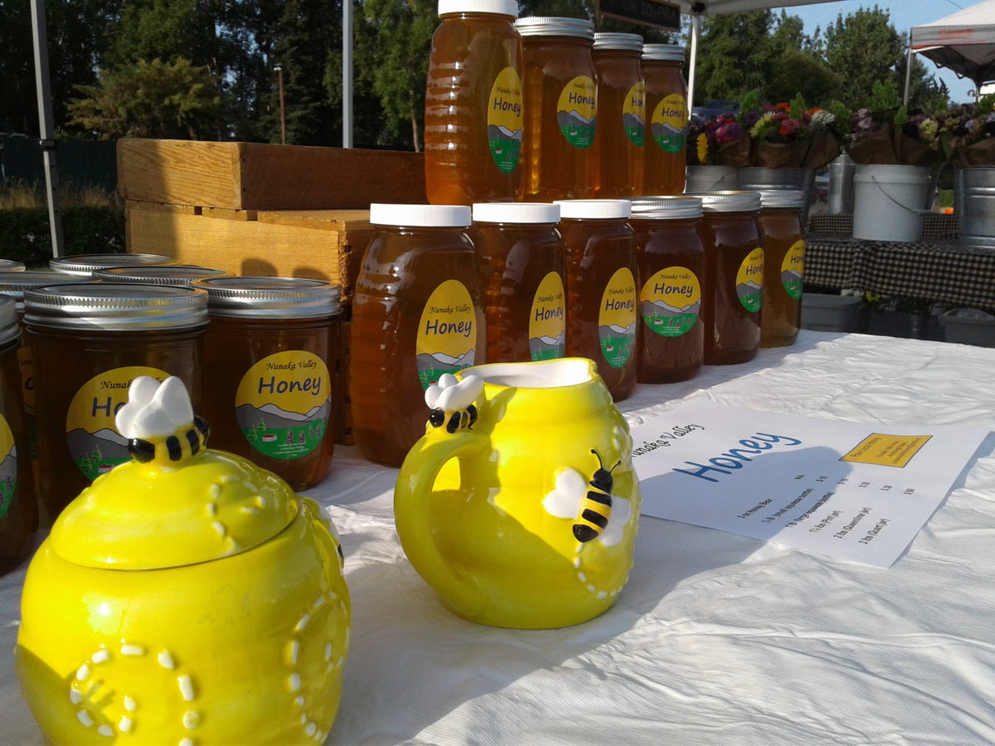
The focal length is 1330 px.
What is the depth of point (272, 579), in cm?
51.9
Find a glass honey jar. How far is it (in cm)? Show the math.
Pixel: (411, 322)
Edges: (381, 462), (437, 205)
Size in pixels = √((437 − 381)² + (462 − 205)²) = 263 px
Physical size ≈ 16.3 cm
Depth = focal length × physical size ÷ size in pixels = 1330 × 16.3 ÷ 263 = 82.4 cm
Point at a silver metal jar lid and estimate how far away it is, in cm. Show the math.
Pixel: (114, 307)
Edges: (24, 307), (205, 308)
Size in pixels = √((205 − 24)² + (308 − 307)²) = 181 px
Physical size ≈ 9.3 cm
Depth = focal length × physical size ÷ size in pixels = 1330 × 9.3 ÷ 181 = 68.3 cm
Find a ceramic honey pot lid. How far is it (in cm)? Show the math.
Pixel: (170, 493)
Edges: (56, 519), (282, 479)
Size in pixels = √((282 − 56)² + (519 − 479)²) = 230 px
Physical size ≈ 8.9 cm
Depth = focal length × physical size ÷ size in pixels = 1330 × 8.9 ÷ 230 = 51.5 cm
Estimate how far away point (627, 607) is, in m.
0.659
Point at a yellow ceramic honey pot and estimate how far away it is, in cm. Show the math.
Pixel: (521, 496)
Edges: (519, 364), (521, 627)
Size in pixels = √((521 − 519)² + (627 − 364)²) = 263 px
Physical size ≈ 12.2 cm
Depth = focal length × physical size ÷ size in pixels = 1330 × 12.2 ÷ 263 = 61.7 cm
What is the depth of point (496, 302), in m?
0.898
